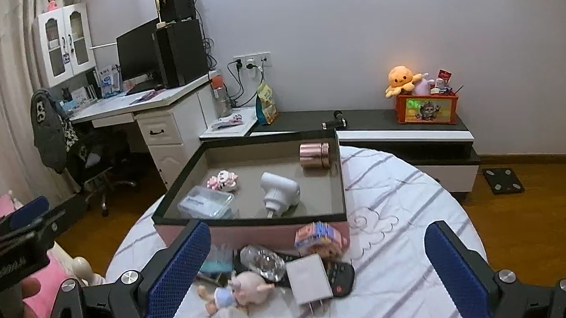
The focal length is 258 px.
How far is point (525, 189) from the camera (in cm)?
121.4
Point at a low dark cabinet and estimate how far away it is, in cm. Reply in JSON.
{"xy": [404, 131], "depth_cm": 120.0}
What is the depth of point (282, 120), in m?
1.471
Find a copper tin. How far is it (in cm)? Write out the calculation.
Pixel: (315, 155)
Endpoints: (299, 157), (328, 155)
Apparent size = sqrt((328 - 299)^2 + (157 - 155)^2) = 29 px
Real size ≈ 5.2 cm
Distance = focal length * real size / apparent size = 258 * 5.2 / 29 = 46.3 cm
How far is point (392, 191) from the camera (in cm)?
38.8
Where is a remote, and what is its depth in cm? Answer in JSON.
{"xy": [340, 277], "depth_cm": 26.4}
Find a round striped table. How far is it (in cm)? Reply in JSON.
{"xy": [404, 302], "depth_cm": 22.8}
